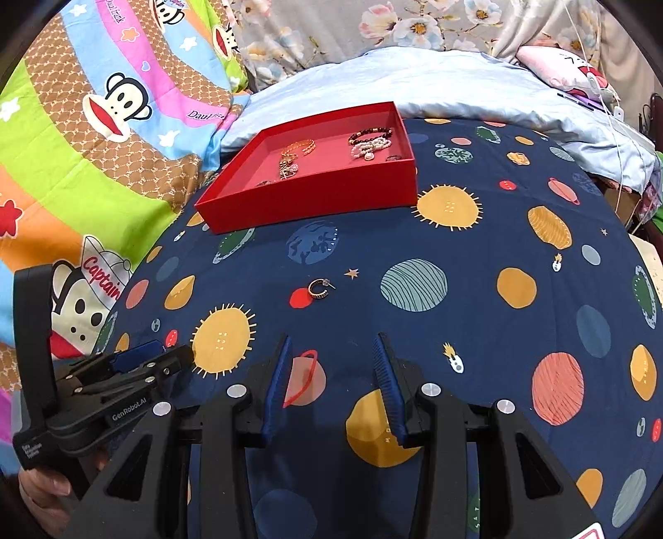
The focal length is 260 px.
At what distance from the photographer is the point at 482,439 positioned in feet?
0.208

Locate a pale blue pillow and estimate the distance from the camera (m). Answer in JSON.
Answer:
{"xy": [414, 83], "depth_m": 0.461}

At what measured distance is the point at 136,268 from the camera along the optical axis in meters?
0.332

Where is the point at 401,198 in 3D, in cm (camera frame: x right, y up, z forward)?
(6.4, 7.5, 22.5)

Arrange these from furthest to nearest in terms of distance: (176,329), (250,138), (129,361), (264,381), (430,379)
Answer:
1. (250,138)
2. (176,329)
3. (129,361)
4. (430,379)
5. (264,381)

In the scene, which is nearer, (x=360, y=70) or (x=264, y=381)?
(x=264, y=381)

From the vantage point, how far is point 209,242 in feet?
0.949

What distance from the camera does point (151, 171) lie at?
15.38 inches

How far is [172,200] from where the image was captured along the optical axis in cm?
39.2

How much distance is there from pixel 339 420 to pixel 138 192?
48.8 centimetres

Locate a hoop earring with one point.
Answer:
[319,287]

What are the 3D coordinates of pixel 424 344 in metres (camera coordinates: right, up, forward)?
(0.058, -0.041, 0.152)

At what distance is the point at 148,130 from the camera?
16.07 inches

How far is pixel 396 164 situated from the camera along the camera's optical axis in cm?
19.7

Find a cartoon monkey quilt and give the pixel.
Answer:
(83,145)

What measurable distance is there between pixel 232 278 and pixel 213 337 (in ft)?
0.206

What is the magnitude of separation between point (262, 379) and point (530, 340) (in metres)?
0.160

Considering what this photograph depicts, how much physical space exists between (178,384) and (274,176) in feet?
0.981

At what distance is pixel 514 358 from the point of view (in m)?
0.126

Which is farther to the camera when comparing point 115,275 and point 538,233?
point 115,275
